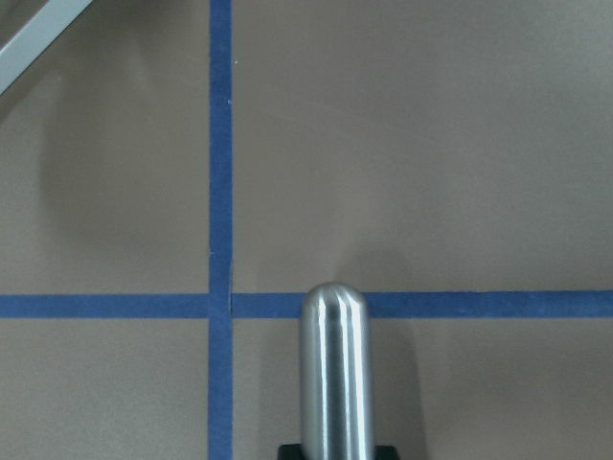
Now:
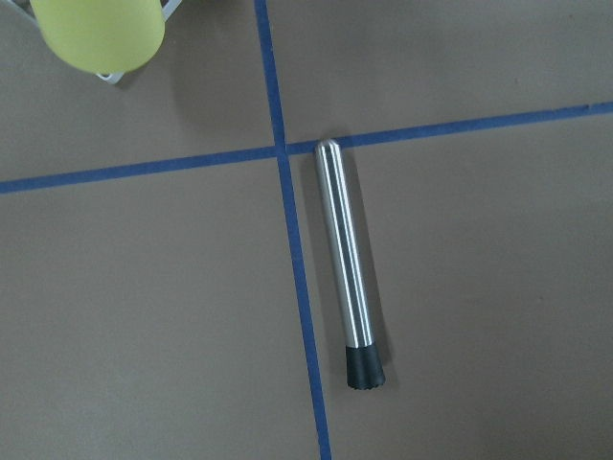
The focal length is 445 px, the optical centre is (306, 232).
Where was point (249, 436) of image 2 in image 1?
out of view
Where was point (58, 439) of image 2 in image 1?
out of view
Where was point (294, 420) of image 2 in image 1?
out of view
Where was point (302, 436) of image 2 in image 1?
out of view
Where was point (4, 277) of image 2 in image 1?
out of view
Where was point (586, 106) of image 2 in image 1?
out of view
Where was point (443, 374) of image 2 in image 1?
out of view
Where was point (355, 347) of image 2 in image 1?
out of view
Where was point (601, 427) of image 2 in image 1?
out of view
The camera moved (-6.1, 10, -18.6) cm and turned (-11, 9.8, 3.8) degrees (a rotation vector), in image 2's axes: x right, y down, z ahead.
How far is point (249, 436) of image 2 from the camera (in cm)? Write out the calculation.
Same point in image 1: out of view, so can't triangulate
Depth ≈ 38.1 cm
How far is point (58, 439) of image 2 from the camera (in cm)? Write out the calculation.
Same point in image 1: out of view, so can't triangulate
Depth ≈ 37.5 cm
